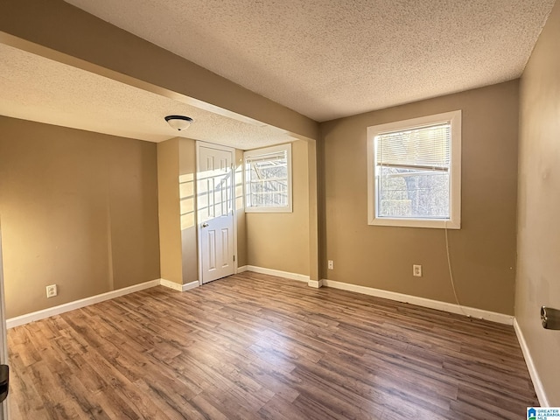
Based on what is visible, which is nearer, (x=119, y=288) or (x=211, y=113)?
(x=211, y=113)

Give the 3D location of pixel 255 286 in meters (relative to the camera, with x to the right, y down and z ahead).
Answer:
(-0.38, 1.16, 3.91)

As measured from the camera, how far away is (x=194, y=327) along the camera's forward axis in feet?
8.71

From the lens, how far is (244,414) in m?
1.57

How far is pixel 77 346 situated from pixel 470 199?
4.06 metres

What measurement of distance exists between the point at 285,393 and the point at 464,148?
2.81 m

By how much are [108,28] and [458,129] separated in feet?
10.3

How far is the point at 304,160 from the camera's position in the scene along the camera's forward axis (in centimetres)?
407

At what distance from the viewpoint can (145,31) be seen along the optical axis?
5.43 ft

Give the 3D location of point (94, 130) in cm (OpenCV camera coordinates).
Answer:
(-246, -105, 343)

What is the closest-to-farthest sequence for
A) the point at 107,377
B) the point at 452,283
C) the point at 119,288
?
the point at 107,377, the point at 452,283, the point at 119,288

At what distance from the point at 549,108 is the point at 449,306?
2133 millimetres

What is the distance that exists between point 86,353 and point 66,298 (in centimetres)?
138

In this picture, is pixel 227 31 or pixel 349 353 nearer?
pixel 227 31

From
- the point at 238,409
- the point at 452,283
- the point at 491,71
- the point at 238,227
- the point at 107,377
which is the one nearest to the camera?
the point at 238,409

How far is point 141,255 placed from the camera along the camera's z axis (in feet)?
12.9

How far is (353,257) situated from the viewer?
3512mm

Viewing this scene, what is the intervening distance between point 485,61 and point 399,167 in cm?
125

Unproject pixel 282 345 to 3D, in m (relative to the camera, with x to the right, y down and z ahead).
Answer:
(0.02, 1.20, 2.30)

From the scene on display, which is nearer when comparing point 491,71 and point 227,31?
point 227,31

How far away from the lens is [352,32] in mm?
1716

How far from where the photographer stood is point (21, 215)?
9.44ft

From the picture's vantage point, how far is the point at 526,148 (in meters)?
2.12
